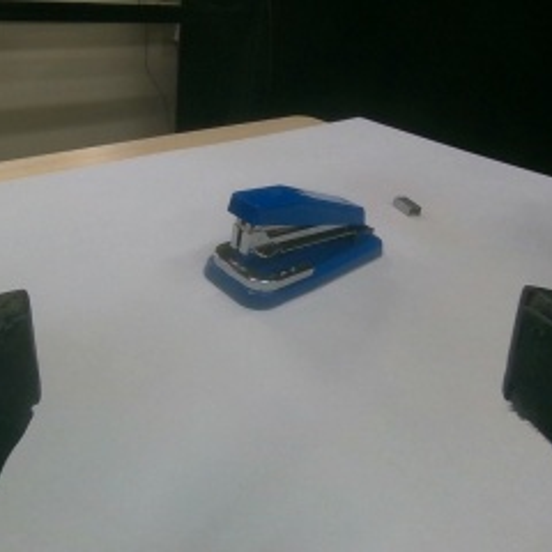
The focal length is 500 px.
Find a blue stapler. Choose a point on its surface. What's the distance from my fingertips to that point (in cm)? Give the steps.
Where the fingertips would meet: pixel (263, 309), depth ≈ 11.4 cm
Blue stapler: pixel (304, 238), depth ≈ 32.5 cm
Forward = object depth - fingertip depth = 32.5 - 11.4 = 21.1 cm
Right of the fingertips ≈ 4.5 cm
Down from the fingertips ≈ -3.2 cm
Total distance = sqrt(forward^2 + right^2 + down^2) = sqrt(21.1^2 + 4.5^2 + (-3.2)^2) = 21.8 cm
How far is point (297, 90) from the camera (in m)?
1.354
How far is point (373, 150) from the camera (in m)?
0.596
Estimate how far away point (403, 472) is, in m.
0.208
